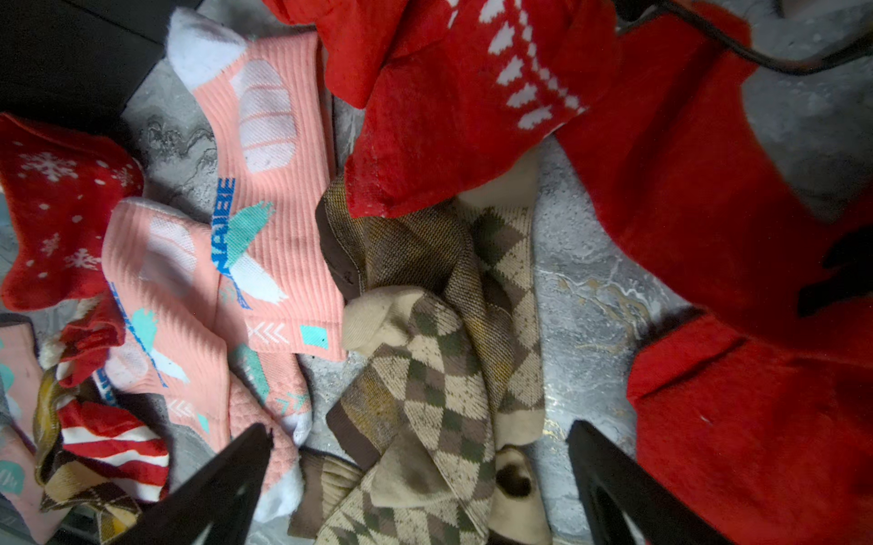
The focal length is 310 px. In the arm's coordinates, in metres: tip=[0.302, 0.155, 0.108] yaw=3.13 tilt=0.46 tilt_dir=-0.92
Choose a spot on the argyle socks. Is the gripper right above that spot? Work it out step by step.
Argyle socks: pixel (425, 378)
Where the gripper would land: (460, 365)
Offset right in the picture ≈ -0.022 m
Offset up in the picture ≈ -0.015 m
Picture right, in the arm's axes = (cos(yaw), sin(yaw)) = (cos(3.13), sin(3.13)) = (-1.000, 0.012)
Picture up, in the arm's axes = (-sin(yaw), cos(yaw)) = (-0.012, -1.000)
Move = offset right × picture right + offset up × picture up = -0.022 × (-1.000, 0.012) + (-0.015) × (-0.012, -1.000) = (0.022, 0.015) m
New position = tip + move = (0.302, 0.155) + (0.022, 0.015) = (0.324, 0.170) m
Length of the move = √(0.022² + 0.015²) = 0.027 m
Lined up (within 0.02 m)? 0.027 ≥ 0.02, so no
